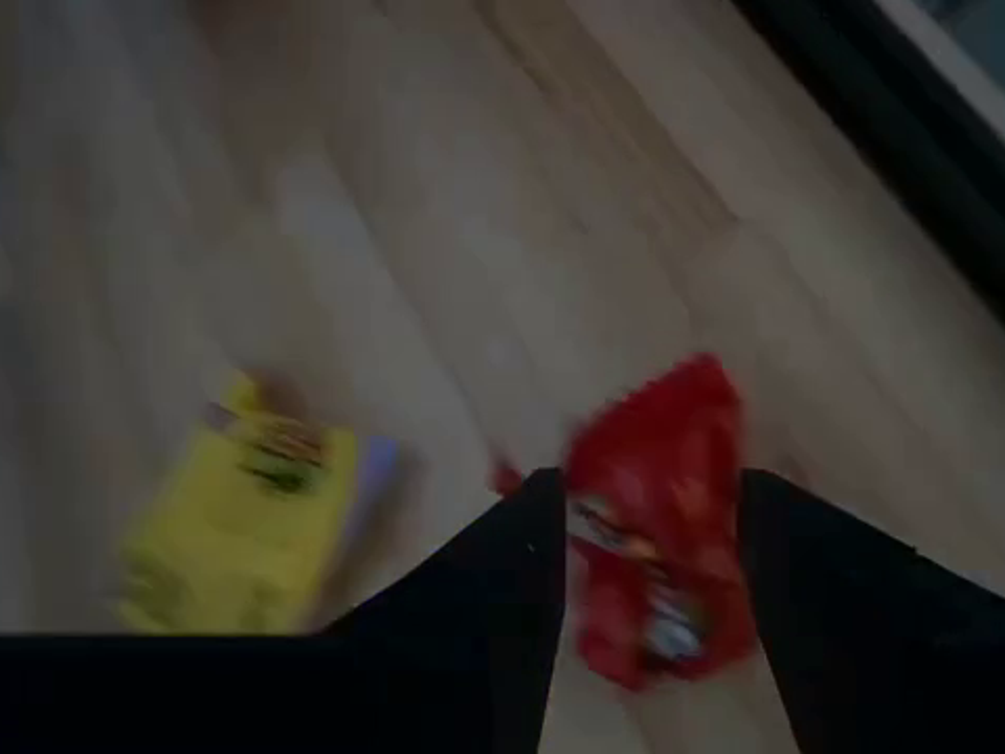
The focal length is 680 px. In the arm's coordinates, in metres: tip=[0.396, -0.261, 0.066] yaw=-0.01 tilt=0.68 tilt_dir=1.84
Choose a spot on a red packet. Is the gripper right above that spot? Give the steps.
Red packet: at (652, 533)
Going straight down, the gripper lands at: (681, 516)
Gap right in the picture ≈ -0.006 m
Gap up in the picture ≈ -0.003 m
Picture right, in the arm's axes = (cos(yaw), sin(yaw)) = (cos(-0.01), sin(-0.01)) = (1.000, -0.010)
Picture up, in the arm's axes = (-sin(yaw), cos(yaw)) = (0.010, 1.000)
Move = gap right × picture right + gap up × picture up = -0.006 × (1.000, -0.010) + (-0.003) × (0.010, 1.000) = (-0.006, -0.003) m
New position = tip + move = (0.396, -0.261) + (-0.006, -0.003) = (0.390, -0.264) m
Distance to move = √((-0.006)² + (-0.003)²) = 0.007 m
Lined up (within 0.02 m)? 0.007 < 0.02, so yes
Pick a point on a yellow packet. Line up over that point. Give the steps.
Yellow packet: at (256, 514)
Going straight down, the gripper lands at: (681, 516)
Gap right in the picture ≈ -0.116 m
Gap up in the picture ≈ 0.003 m
Picture right, in the arm's axes = (cos(yaw), sin(yaw)) = (cos(-0.01), sin(-0.01)) = (1.000, -0.010)
Picture up, in the arm's axes = (-sin(yaw), cos(yaw)) = (0.010, 1.000)
Move = gap right × picture right + gap up × picture up = -0.116 × (1.000, -0.010) + 0.003 × (0.010, 1.000) = (-0.116, 0.004) m
New position = tip + move = (0.396, -0.261) + (-0.116, 0.004) = (0.280, -0.257) m
Distance to move = √((-0.116)² + 0.004²) = 0.116 m
Already lined up (within 0.02 m)? 0.116 ≥ 0.02, so no
